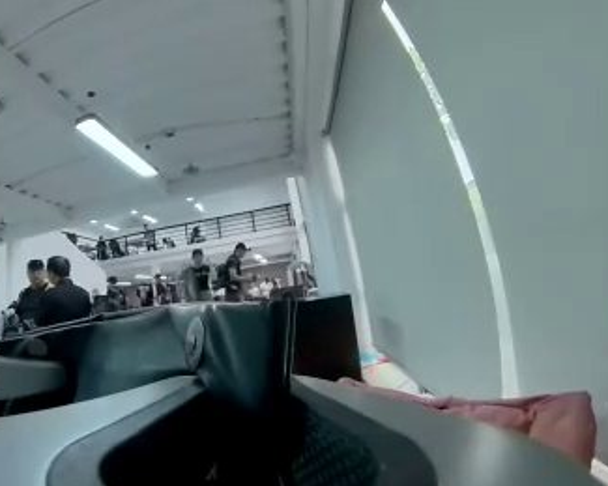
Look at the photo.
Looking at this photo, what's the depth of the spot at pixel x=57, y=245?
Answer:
3.66 m, roughly.
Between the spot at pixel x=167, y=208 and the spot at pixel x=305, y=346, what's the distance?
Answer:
I'd say 3.28 m.
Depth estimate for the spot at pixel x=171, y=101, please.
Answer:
Close to 2.19 m.
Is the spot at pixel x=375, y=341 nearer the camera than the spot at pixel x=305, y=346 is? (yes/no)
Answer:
no
